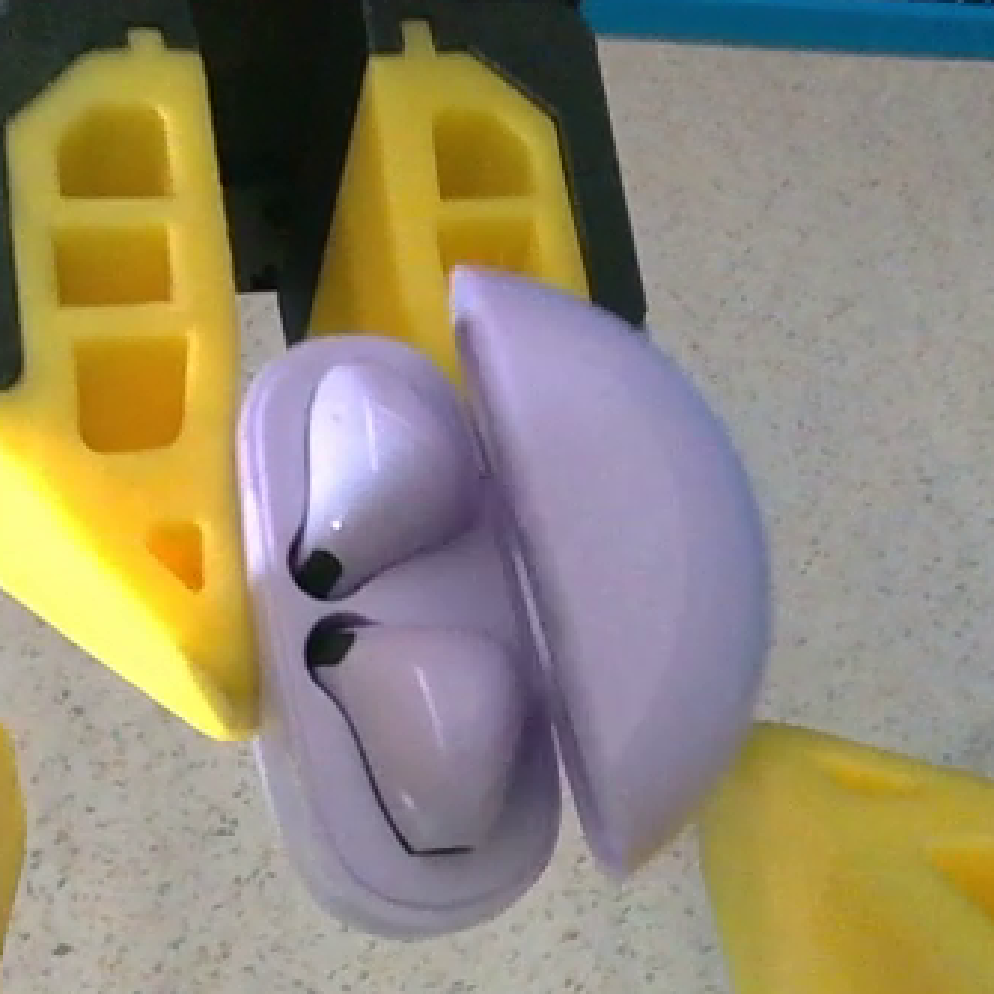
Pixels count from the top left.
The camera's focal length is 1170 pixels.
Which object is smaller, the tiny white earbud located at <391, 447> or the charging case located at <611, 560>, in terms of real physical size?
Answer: the tiny white earbud
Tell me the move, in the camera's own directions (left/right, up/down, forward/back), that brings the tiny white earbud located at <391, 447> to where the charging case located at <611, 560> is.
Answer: right: 1.6 centimeters, down: 0.8 centimeters, back: 0.6 centimeters
